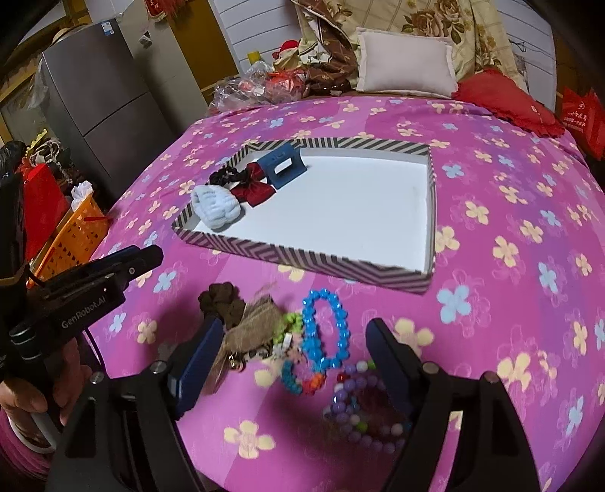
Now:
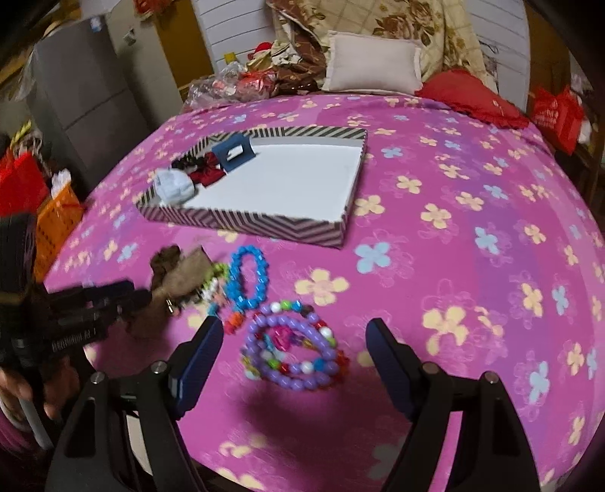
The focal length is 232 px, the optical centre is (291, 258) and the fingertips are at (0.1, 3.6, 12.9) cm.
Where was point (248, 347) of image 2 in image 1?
[332, 409]
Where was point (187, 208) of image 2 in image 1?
[241, 240]
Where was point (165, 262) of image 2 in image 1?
[219, 304]
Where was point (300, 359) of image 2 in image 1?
[389, 421]
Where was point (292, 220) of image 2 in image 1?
[379, 267]
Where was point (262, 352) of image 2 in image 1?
[348, 415]
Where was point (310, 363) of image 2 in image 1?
[400, 425]
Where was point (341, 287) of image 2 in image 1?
[426, 339]
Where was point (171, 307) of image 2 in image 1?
[233, 361]
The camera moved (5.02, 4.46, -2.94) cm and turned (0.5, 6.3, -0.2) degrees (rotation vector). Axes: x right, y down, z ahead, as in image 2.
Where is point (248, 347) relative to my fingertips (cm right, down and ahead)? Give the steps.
In image 1: (332, 409)
Lens distortion: too large to triangulate
Depth by eye ≈ 17.1 cm
Right of the camera ≈ -3.4 cm
Down from the camera ≈ 6.9 cm
From the fingertips = (right, down, depth) − fingertips = (-3.4, 6.9, 17.1) − (0.1, 3.6, 12.9) = (-3.5, 3.3, 4.2) cm
Is that point where the fingertips would close? no
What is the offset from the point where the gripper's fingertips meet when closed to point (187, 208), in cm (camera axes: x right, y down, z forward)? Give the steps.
In image 1: (241, 240)
Lens distortion: too large to triangulate
Depth by eye ≈ 26.2 cm
Right of the camera ≈ -12.9 cm
Down from the camera ≈ -6.2 cm
From the fingertips = (right, down, depth) − fingertips = (-12.9, -6.2, 26.2) − (0.1, 3.6, 12.9) = (-13.0, -9.8, 13.3) cm
Is that point where the fingertips would close? no
